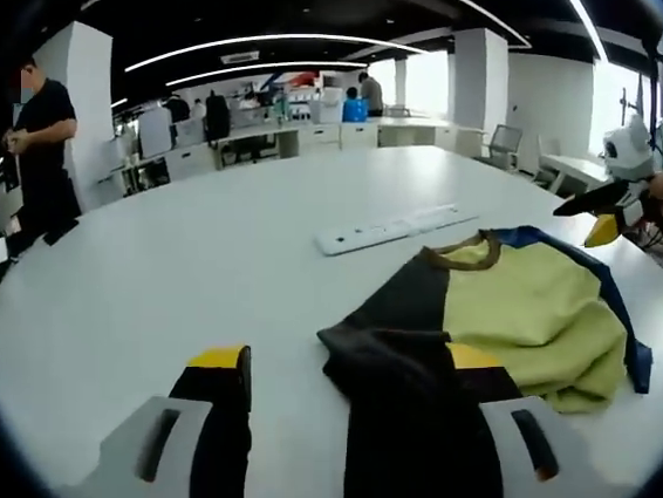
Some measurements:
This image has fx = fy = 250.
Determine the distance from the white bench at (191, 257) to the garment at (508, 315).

Around 0.424 meters

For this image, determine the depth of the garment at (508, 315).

Around 0.199 meters

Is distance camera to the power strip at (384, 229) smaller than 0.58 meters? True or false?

True

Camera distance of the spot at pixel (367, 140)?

Around 2.231 meters

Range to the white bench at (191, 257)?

Around 0.341 meters

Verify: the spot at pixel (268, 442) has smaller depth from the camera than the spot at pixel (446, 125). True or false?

True

